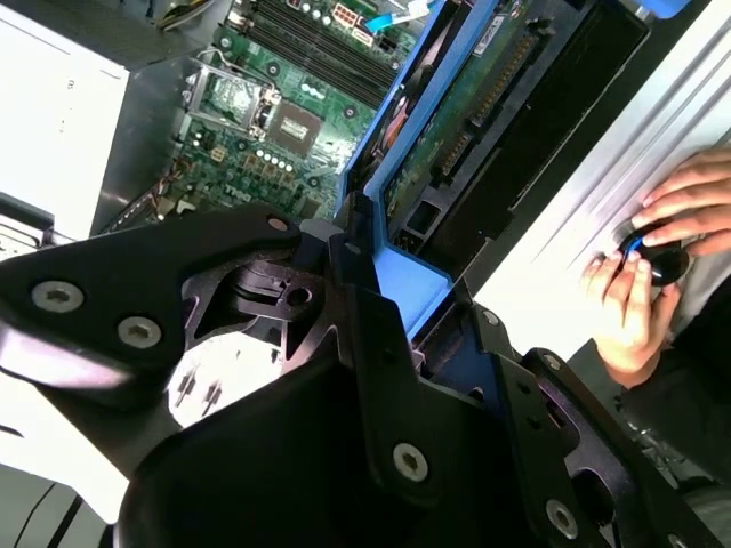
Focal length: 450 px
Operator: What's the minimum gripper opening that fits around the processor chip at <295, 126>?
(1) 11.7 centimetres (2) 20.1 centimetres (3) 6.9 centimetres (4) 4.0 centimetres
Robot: 4
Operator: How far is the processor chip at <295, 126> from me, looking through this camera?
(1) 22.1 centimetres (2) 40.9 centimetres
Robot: 2
